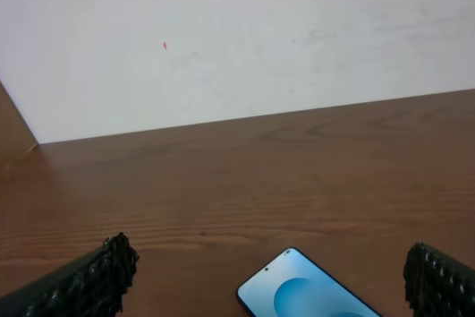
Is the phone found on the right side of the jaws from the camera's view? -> yes
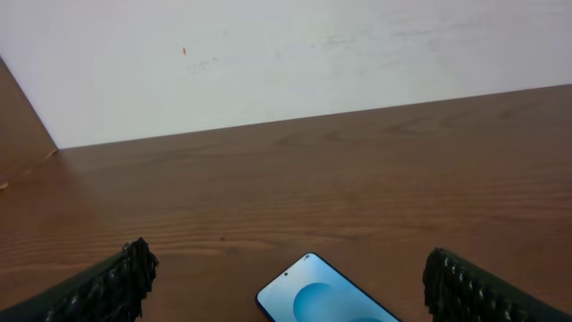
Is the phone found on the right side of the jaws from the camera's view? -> yes
